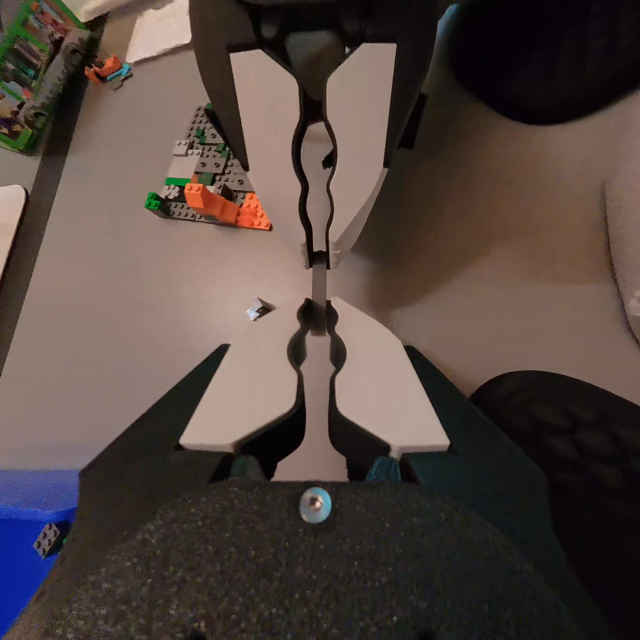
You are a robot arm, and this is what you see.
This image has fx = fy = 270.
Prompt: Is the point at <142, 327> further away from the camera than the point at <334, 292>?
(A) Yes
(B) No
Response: A

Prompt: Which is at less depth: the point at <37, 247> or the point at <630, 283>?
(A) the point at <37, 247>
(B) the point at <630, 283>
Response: B

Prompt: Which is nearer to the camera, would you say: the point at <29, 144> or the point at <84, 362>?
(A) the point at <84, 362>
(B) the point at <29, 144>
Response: A

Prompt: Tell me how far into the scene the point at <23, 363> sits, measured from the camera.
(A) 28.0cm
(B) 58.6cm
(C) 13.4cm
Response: A

